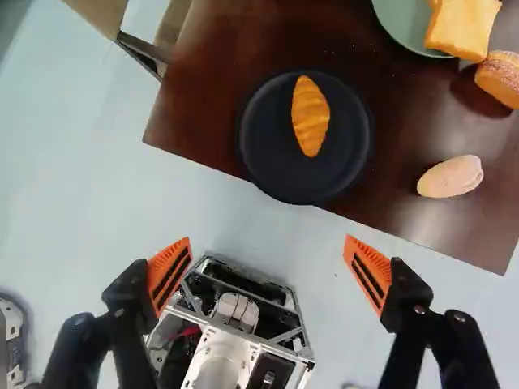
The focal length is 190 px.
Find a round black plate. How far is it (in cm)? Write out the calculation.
Position in the image: (267, 142)
Edge pixels: (247, 168), (362, 103)
Apparent size = sqrt((362 - 247)^2 + (168 - 103)^2) = 132 px
True size ≈ 24.0 cm
Depth = focal length * true size / apparent size = 190 * 24.0 / 132 = 34.5 cm
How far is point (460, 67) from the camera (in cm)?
36.3
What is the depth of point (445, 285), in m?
1.09
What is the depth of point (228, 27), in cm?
36.6
